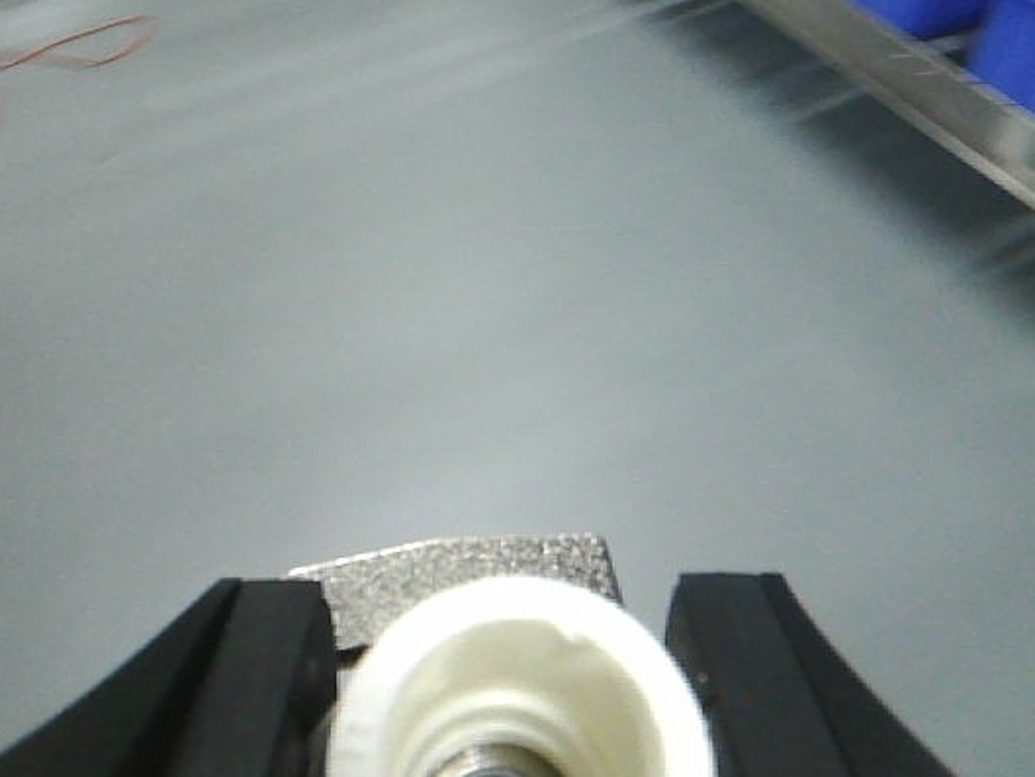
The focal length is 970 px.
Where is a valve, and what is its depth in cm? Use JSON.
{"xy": [527, 719], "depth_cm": 11.4}
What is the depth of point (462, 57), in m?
2.153
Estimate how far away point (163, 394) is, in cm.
161.5
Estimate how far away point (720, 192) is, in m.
1.818
